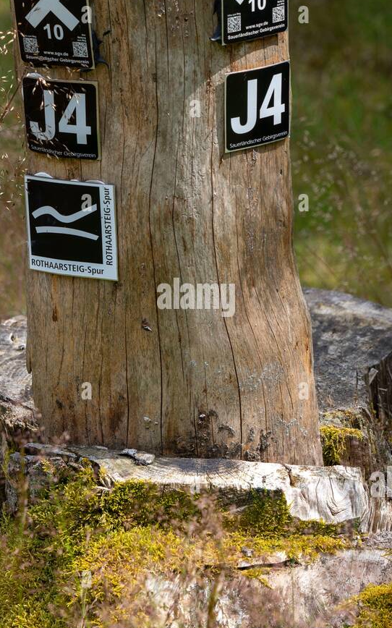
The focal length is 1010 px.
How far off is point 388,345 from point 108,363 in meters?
1.18

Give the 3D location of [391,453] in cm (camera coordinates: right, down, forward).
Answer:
(61, 44, 314)

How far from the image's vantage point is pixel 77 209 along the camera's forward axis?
8.22ft

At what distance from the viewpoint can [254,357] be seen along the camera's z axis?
8.52 ft

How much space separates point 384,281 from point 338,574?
294 cm

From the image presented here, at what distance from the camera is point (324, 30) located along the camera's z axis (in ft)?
28.3

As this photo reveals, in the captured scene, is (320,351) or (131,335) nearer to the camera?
(131,335)

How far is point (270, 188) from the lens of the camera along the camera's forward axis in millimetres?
2576

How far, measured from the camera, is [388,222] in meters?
5.77

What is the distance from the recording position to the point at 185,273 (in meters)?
2.49

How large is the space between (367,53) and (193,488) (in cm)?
675

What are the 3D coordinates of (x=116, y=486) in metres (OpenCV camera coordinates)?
(-0.20, 0.43, 2.48)

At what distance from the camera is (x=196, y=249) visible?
2.48 m

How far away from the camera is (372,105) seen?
7.49m

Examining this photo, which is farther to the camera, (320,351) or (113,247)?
(320,351)

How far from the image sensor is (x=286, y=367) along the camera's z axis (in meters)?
2.67

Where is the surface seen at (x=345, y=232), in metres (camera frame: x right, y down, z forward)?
(0.76, -0.42, 5.15)

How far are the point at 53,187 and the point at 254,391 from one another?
2.40 ft

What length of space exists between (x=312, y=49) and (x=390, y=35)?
3.65ft

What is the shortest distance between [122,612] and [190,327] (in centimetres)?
71
